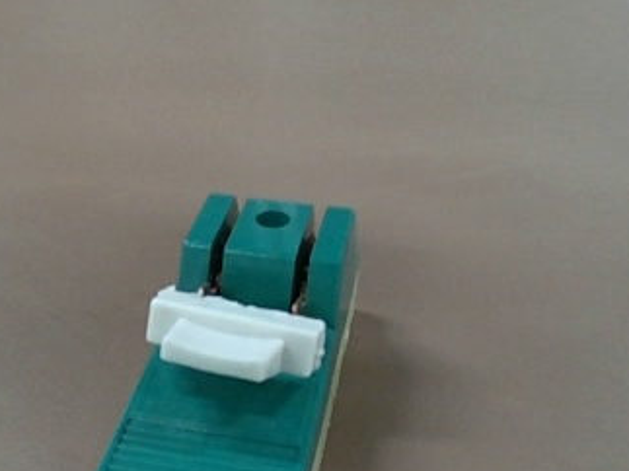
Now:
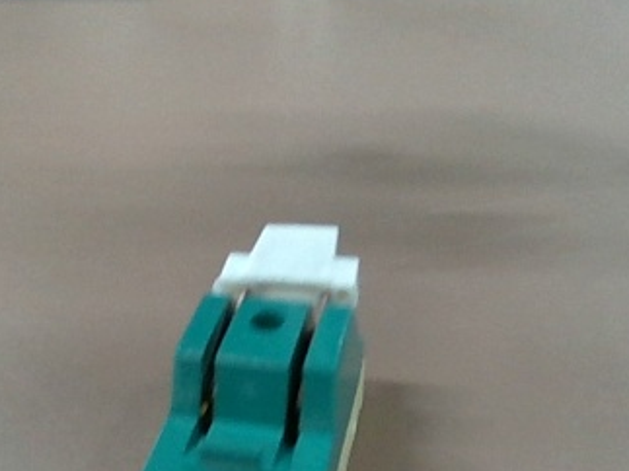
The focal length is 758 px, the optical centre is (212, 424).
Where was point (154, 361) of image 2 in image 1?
[148, 273]
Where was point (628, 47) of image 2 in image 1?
[604, 5]
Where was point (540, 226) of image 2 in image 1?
[521, 164]
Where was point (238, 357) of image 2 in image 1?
[245, 252]
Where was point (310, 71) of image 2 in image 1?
[295, 12]
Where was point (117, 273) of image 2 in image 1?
[108, 192]
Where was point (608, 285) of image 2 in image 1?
[585, 218]
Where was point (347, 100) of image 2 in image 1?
[332, 41]
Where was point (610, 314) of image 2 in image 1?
[587, 244]
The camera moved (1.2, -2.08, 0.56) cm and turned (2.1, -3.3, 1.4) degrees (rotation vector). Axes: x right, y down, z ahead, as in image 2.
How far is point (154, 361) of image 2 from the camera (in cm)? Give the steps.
In image 1: (148, 273)
Lens distortion: small
Without the rotation = (148, 273) rotated by (-2.1, 3.3, -1.4) degrees = (189, 303)
Parallax in y = 303 − 361 = -58 px
Pixels from centre = 303 − 424 = -121 px
Depth = (focal length × move down − pixels from centre × move ahead) ÷ parallax = (758 × (-2.08) − (-121) × 0.56) ÷ (-58) = (-1576.64 − (-67.76)) ÷ (-58) = -1508.88 ÷ (-58) = 26.0 cm
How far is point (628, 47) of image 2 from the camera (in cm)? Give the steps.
In image 1: (604, 5)
Lens distortion: too large to triangulate
Depth by eye ≈ 45.8 cm
